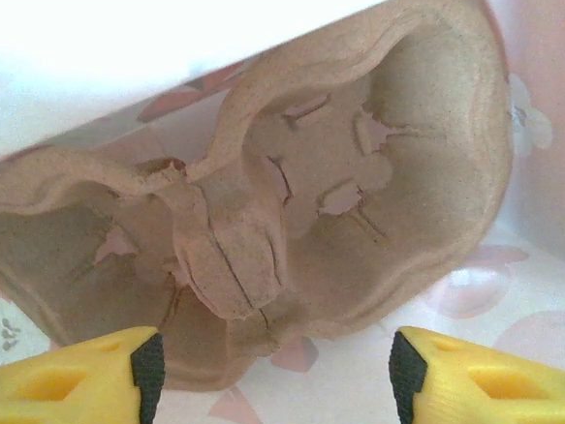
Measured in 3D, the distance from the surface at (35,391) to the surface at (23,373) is 0.4 cm.
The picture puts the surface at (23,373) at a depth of 6.8 cm.
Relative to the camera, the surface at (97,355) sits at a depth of 7.4 cm.
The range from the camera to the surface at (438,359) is 7.4 cm.
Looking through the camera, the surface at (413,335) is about 8.5 cm away.
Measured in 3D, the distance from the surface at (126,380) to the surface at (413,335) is 6.1 cm.
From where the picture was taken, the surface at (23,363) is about 7.0 cm away.
